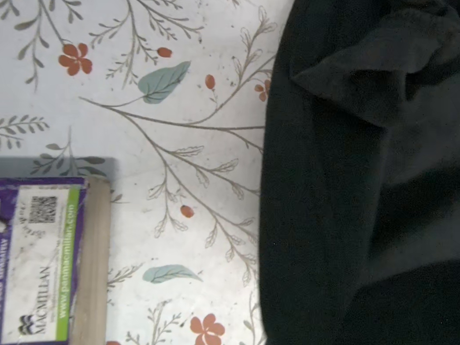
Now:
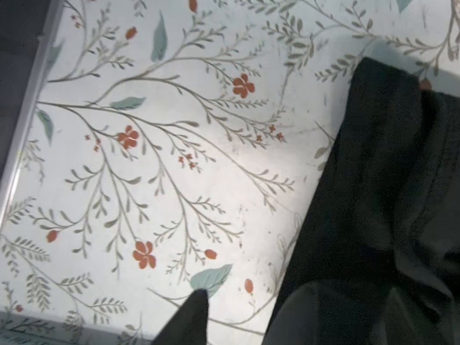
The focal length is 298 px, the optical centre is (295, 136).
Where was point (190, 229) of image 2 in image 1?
[138, 27]
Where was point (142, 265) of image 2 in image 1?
[72, 72]
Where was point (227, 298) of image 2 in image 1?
[185, 97]
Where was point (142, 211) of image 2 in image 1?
[73, 9]
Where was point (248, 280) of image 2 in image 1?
[209, 76]
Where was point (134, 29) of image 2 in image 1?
out of view
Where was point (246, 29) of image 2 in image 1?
out of view
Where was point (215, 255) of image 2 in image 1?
[169, 53]
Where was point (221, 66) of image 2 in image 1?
out of view
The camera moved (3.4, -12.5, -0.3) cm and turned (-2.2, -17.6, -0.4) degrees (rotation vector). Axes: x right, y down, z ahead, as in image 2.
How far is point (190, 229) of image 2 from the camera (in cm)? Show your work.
Match in image 1: (138, 27)
Lens distortion: small, but non-square pixels can throw off triangulation
Depth by eye ~ 19.5 cm
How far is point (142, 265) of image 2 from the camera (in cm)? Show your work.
Match in image 1: (72, 72)
Lens distortion: small, but non-square pixels can throw off triangulation
Depth by eye ~ 20.2 cm
